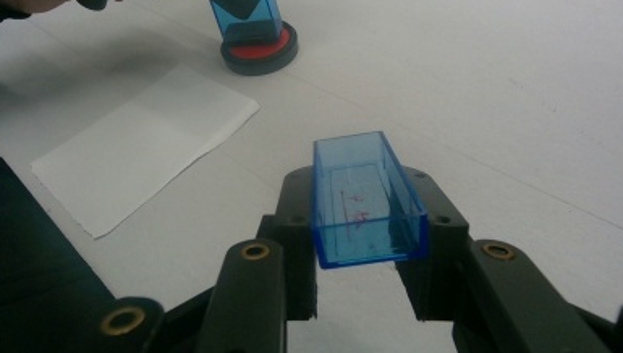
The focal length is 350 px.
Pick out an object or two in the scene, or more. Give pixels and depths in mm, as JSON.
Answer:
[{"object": "cap", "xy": [366, 201], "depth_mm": 86}, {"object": "paper", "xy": [146, 141], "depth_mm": 273}]

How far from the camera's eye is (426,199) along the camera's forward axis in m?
0.083

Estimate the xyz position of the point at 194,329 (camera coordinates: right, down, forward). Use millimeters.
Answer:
(-21, 28, 65)

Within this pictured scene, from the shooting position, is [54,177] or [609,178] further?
[54,177]

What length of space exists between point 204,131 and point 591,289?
258 mm

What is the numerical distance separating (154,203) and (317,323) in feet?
0.444

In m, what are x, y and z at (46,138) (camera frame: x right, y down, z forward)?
(-0.216, -0.031, 0.292)

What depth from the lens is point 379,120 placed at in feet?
0.829

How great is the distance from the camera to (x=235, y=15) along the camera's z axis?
0.278m

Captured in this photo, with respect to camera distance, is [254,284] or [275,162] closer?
[254,284]

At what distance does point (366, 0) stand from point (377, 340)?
0.315 m

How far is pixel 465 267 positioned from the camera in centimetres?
7.2

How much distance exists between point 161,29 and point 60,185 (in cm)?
19.6

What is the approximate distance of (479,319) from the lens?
6.5cm

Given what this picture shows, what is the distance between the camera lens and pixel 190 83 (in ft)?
1.014

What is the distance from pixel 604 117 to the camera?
0.741 ft

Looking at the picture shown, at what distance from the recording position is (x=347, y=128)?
25.3 centimetres

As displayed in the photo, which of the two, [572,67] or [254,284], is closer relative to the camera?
[254,284]
